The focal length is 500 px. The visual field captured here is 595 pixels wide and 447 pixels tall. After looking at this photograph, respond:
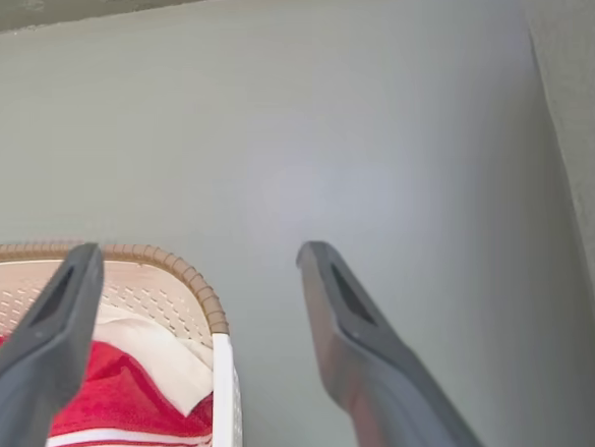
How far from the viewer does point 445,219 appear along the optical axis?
0.42 m

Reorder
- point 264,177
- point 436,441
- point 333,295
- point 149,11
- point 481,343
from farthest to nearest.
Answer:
point 149,11, point 264,177, point 481,343, point 333,295, point 436,441

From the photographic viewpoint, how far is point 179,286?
0.926ft

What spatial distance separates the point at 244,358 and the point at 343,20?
1.181 feet

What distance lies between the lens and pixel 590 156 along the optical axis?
280 millimetres

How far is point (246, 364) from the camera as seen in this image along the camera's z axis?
1.232 feet

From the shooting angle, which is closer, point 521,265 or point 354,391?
point 354,391

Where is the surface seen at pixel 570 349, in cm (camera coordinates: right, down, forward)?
(17.4, 8.2, 36.6)

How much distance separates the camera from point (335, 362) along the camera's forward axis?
0.285 ft

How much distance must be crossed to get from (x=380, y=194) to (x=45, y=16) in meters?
0.49

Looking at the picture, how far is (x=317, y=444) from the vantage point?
35.0 centimetres

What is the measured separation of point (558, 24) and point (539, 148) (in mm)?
149

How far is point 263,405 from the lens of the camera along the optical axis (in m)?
0.36

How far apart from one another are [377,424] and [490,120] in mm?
426

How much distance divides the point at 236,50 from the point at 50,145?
0.751 feet

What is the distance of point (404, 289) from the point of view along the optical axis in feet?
1.30

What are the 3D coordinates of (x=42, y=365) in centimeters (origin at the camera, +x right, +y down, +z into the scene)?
(-4.0, 2.3, 7.2)

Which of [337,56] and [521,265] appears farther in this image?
[337,56]

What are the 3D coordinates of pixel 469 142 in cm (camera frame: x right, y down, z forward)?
(13.9, -6.8, 45.0)

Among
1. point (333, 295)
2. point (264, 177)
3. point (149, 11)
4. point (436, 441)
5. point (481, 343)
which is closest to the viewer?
point (436, 441)

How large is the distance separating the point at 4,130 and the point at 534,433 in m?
0.56

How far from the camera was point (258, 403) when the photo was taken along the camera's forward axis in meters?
0.36
